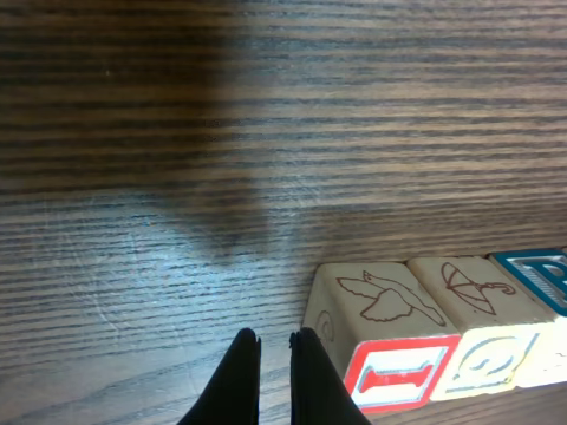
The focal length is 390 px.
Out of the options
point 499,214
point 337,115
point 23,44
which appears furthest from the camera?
point 499,214

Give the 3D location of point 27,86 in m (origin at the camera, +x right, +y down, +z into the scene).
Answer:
(-0.051, -0.025, 0.074)

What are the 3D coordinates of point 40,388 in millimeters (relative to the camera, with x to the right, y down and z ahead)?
(-75, 55, 115)

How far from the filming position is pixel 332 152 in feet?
0.32

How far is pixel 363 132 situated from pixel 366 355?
54mm

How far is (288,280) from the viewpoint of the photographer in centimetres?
11.5

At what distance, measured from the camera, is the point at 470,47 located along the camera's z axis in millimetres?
91

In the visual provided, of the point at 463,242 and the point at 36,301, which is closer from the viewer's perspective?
the point at 36,301

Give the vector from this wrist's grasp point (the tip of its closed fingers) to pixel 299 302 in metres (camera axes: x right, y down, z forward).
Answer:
(0.009, -0.006, 0.026)

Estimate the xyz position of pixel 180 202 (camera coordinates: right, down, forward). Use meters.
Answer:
(-0.026, -0.002, 0.094)

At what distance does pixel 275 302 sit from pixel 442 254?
0.182ft

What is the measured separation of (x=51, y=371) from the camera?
0.11m

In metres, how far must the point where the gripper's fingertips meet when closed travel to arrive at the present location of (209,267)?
0.03

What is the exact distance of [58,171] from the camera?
8.3 cm

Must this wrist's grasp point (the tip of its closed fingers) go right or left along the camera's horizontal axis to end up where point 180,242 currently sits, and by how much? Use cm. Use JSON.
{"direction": "left", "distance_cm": 2.3}

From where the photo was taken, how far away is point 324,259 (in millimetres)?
114

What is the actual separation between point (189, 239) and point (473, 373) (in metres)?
0.09

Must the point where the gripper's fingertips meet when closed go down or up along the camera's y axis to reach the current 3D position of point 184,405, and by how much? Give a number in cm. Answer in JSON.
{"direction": "down", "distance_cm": 3.4}

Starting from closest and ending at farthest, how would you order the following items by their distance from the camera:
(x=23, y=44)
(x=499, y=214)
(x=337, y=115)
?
(x=23, y=44)
(x=337, y=115)
(x=499, y=214)

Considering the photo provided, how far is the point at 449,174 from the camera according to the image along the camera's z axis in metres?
0.11

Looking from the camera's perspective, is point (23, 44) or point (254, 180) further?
point (254, 180)

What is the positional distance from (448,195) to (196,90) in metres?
0.08

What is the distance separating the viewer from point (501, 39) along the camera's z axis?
9.2 cm

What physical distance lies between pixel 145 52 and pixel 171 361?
0.303 feet

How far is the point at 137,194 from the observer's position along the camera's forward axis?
90 mm

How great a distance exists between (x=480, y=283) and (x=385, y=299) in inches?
1.25

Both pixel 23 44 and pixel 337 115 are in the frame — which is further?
pixel 337 115
